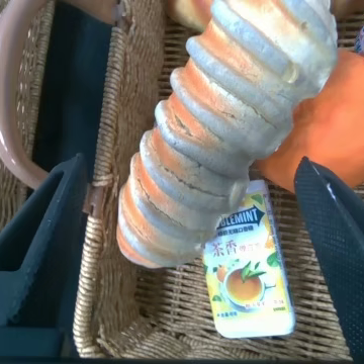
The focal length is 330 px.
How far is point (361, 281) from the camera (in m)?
0.082
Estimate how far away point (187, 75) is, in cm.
13.4
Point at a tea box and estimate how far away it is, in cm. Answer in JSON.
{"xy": [249, 263], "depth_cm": 17.0}
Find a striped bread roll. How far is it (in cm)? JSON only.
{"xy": [223, 132], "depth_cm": 12.7}
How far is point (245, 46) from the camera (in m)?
0.116
